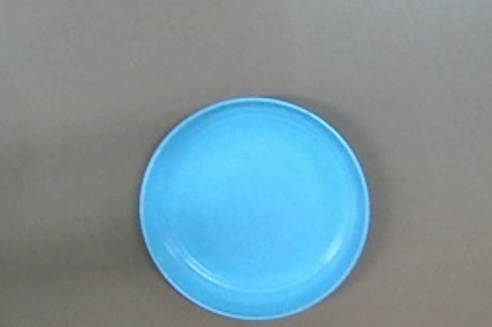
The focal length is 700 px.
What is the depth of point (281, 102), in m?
0.59
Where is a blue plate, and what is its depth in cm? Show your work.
Location: (254, 192)
Opposite edges: (140, 209), (369, 209)
Span in the image = 369 - 140 = 229 px
True span ≈ 19.9 cm
Distance = focal length · true span / span in the image = 700 · 19.9 / 229 = 60.8 cm
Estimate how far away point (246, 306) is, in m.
0.62
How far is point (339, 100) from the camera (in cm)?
61.2
